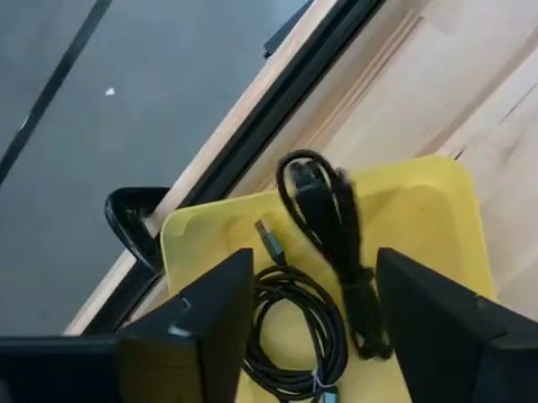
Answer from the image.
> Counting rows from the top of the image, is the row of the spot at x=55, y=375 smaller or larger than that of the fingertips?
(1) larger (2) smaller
(1)
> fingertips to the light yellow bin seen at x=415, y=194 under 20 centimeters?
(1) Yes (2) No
(1)
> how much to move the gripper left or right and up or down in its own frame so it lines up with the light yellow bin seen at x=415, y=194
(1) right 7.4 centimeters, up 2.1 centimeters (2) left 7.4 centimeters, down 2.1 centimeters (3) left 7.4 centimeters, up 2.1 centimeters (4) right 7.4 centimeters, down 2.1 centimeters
(4)
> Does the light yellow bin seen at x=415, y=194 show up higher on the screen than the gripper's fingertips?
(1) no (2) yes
(2)
